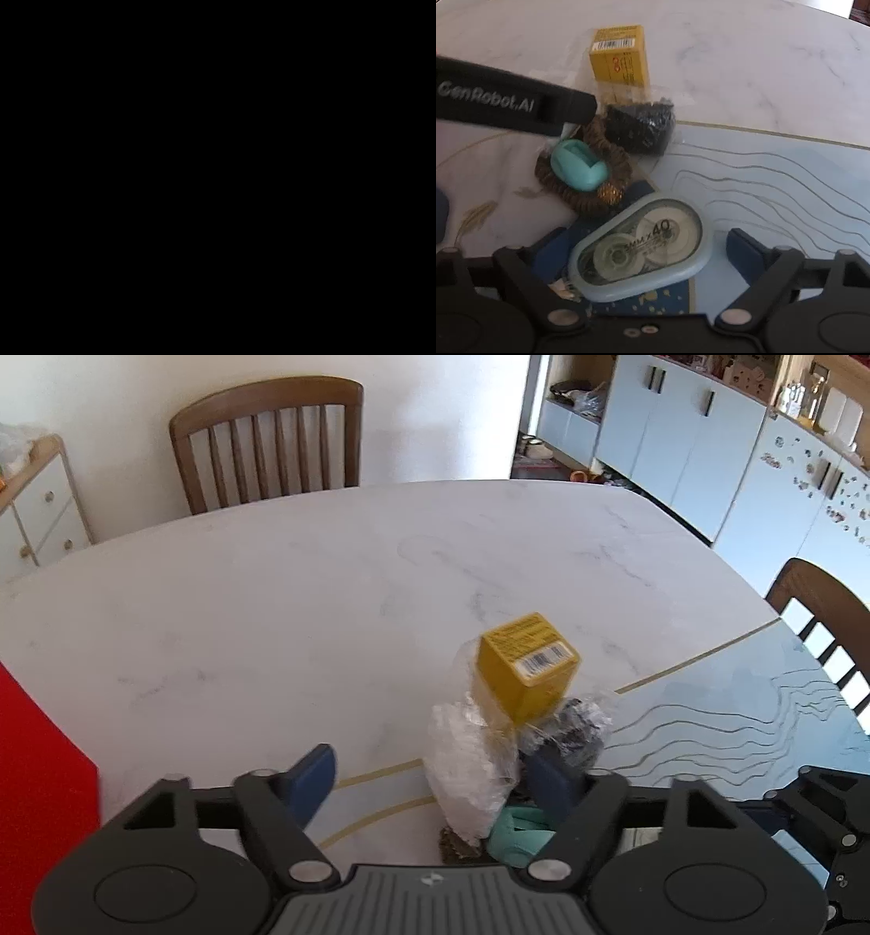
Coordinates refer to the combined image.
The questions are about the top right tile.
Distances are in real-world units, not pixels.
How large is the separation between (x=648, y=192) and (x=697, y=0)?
300 mm

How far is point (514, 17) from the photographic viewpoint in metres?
0.361

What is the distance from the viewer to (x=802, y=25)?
12.02 inches

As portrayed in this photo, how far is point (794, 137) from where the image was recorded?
203mm

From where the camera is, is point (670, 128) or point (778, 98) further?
point (778, 98)

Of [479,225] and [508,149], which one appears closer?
[479,225]

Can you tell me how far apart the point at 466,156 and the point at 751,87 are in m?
0.250

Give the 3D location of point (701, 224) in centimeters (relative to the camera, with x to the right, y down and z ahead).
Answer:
(2.6, 2.6, 15.5)

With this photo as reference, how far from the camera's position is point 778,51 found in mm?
267

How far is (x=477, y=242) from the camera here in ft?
0.548

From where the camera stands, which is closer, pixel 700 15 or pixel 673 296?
pixel 673 296

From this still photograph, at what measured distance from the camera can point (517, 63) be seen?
281mm

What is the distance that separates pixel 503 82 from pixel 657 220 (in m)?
0.105

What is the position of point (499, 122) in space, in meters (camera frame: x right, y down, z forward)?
(-0.053, -0.018, 0.090)

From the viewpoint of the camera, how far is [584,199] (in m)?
0.172

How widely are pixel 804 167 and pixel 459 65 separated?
0.673ft

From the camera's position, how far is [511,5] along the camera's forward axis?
0.394 meters
